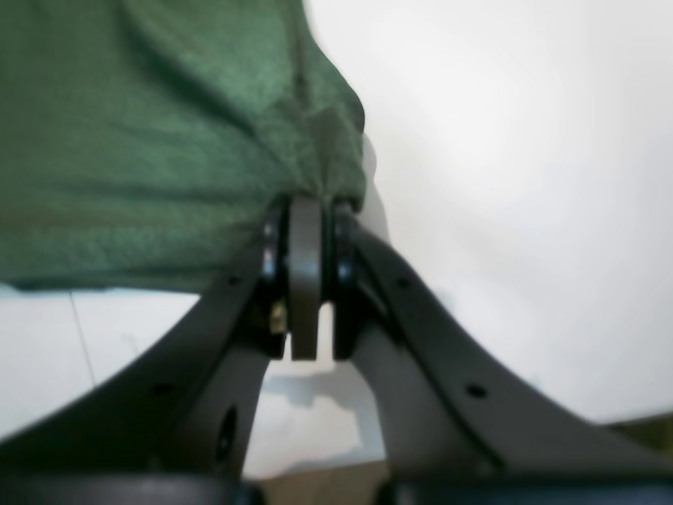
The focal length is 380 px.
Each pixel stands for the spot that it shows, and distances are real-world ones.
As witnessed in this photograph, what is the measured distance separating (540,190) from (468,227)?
5.3 centimetres

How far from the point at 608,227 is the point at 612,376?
10.7cm

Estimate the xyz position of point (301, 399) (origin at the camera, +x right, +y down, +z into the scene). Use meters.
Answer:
(-0.026, 0.107, 0.280)

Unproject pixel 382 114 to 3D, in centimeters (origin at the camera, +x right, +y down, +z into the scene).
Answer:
(3.0, -9.1, 25.5)

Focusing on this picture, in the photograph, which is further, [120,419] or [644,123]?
[644,123]

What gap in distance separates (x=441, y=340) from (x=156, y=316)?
248mm

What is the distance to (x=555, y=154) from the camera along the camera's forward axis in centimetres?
26.2

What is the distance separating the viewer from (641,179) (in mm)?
266

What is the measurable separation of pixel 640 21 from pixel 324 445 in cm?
35.8

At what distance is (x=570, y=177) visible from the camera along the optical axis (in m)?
0.264

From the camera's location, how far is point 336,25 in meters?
0.247

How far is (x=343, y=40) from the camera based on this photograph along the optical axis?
24.8 cm

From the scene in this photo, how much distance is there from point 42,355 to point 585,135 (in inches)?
16.11

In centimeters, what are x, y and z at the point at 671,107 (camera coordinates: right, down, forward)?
(22.1, -9.6, 26.2)

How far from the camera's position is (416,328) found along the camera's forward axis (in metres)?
0.070

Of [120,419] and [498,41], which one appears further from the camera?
[498,41]

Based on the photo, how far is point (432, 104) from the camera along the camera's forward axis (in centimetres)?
25.5

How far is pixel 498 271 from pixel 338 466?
183 millimetres

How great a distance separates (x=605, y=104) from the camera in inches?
10.23

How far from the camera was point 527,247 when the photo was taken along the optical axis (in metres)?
0.270
